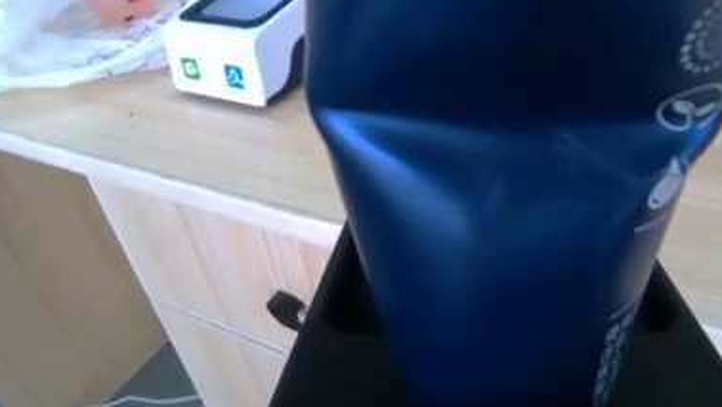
The point at (169, 400) is it farther from camera than the tube at (514, 56)? Answer yes or no.
Yes
The point at (56, 375) is it farther from camera than the point at (251, 109)? Answer yes or no.
Yes
The point at (390, 18) is it farther from camera than the point at (33, 136)? Answer yes or no.
No
The point at (205, 354) is it farther from camera than the point at (319, 404)? Answer yes or no.
Yes
The tube at (514, 56) from the point at (56, 375), distance?
About 1.577 meters
